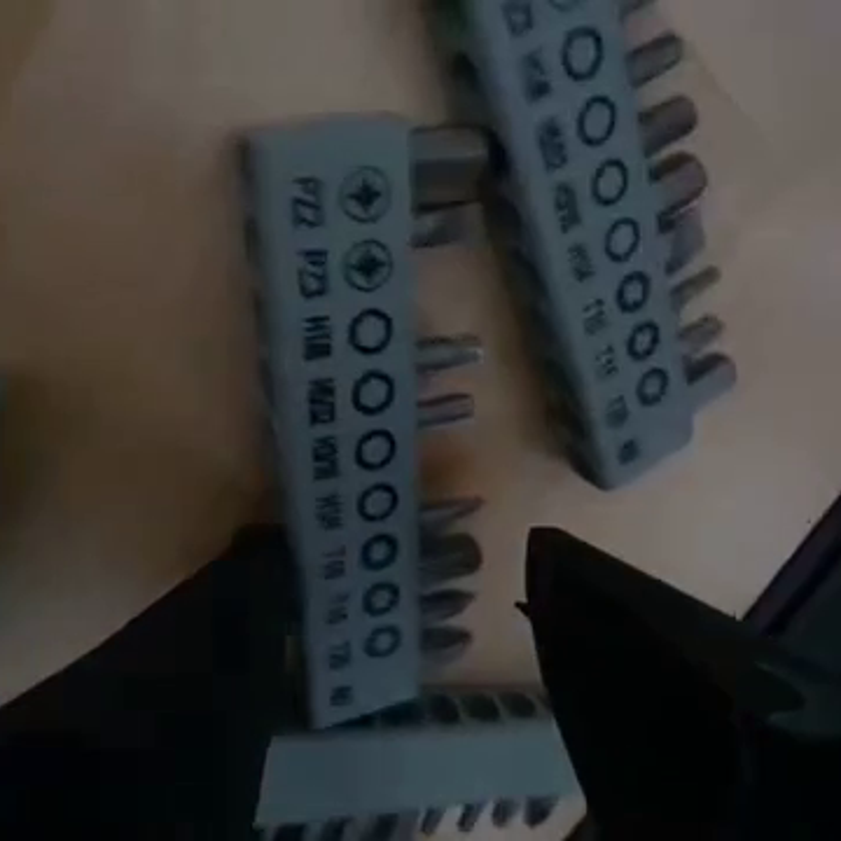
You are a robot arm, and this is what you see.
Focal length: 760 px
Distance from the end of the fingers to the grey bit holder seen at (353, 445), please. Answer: About 2.4 centimetres.
